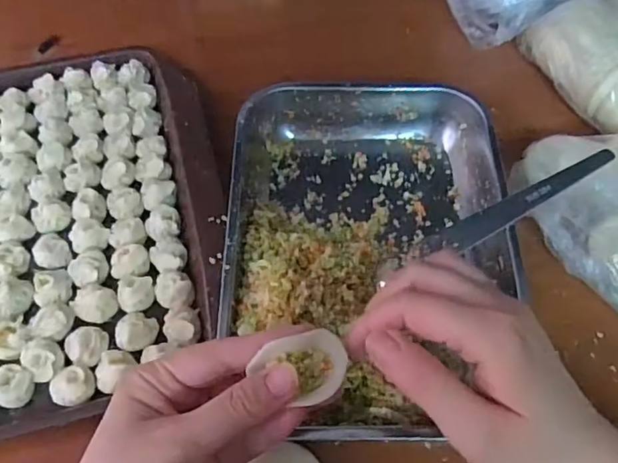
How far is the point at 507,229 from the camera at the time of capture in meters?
0.345

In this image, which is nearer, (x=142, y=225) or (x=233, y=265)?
(x=233, y=265)

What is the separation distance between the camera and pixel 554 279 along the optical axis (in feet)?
1.225

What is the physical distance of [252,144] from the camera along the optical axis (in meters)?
0.405

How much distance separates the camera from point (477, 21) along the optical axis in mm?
489

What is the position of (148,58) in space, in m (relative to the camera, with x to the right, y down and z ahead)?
(-0.136, -0.147, 0.454)

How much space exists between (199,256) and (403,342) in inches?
6.47

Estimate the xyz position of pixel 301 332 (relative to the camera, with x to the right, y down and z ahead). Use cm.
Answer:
(-0.4, 4.8, 25.4)

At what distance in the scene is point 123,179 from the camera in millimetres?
400

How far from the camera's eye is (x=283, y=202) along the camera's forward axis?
1.316 feet

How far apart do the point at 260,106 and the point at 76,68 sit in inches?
6.61

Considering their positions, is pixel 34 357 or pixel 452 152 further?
pixel 452 152

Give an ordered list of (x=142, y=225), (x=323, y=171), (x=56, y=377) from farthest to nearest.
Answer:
(x=323, y=171)
(x=142, y=225)
(x=56, y=377)

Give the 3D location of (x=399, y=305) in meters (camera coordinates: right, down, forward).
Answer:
(0.043, 0.035, 0.253)

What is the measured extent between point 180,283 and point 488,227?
204 millimetres

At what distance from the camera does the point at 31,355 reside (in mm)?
325

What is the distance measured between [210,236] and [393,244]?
0.128 m

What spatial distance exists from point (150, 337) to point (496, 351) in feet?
0.692

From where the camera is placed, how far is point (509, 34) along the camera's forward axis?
1.541ft

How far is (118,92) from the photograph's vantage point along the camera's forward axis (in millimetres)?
443

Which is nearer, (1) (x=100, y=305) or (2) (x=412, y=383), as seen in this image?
(2) (x=412, y=383)

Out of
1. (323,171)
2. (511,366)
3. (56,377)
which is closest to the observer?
(511,366)

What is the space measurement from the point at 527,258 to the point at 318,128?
0.185 meters
